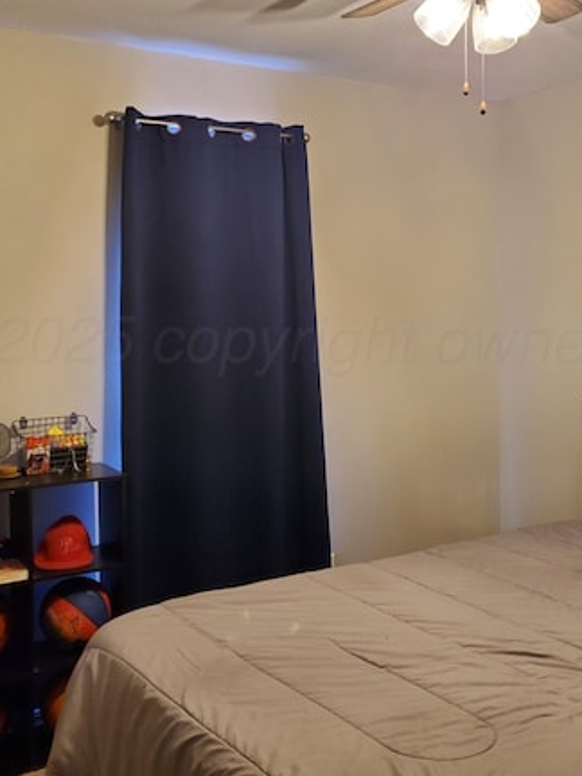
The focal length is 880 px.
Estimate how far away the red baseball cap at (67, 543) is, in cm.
298.2
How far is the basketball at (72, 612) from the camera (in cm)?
293.9
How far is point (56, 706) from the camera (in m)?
2.940
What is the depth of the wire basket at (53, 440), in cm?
310.7
